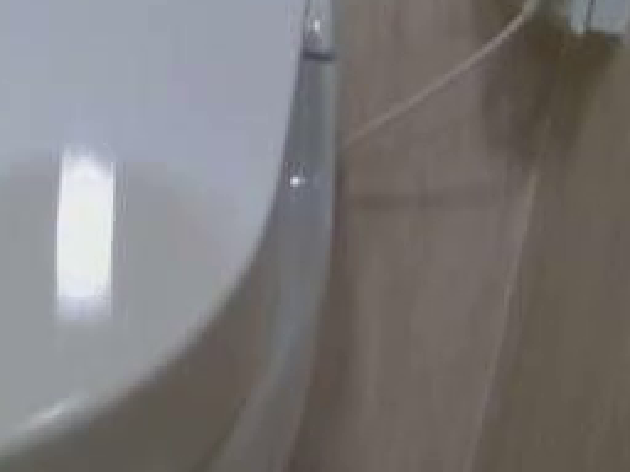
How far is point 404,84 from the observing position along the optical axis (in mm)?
914

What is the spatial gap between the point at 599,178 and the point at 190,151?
474 mm

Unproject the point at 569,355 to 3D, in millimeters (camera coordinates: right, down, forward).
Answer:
(232, 84, 766)

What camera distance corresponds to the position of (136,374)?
29.6cm

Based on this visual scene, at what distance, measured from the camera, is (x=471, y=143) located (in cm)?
91.8

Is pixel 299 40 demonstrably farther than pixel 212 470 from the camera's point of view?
Yes

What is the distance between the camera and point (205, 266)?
1.180 feet

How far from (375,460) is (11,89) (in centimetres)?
63.8

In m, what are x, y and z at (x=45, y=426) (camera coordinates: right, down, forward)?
(-0.093, 0.049, 0.264)

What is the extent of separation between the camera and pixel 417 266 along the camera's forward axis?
93.4cm

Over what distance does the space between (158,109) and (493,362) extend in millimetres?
601

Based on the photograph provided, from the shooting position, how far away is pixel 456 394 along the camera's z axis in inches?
37.36

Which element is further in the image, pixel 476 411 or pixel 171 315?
pixel 476 411

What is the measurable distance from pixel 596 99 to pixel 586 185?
0.06 metres

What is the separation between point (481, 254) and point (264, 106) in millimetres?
512

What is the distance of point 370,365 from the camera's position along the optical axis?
0.95 metres

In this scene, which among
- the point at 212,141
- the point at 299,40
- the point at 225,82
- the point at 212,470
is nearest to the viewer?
the point at 212,470

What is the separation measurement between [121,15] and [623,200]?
44.3 cm

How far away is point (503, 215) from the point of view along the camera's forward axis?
0.93 metres

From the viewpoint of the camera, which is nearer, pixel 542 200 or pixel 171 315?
pixel 171 315

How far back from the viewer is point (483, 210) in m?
0.92

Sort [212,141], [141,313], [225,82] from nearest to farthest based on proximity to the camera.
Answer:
[141,313] → [212,141] → [225,82]

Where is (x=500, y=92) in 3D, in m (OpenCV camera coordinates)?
(0.200, -0.117, 0.912)
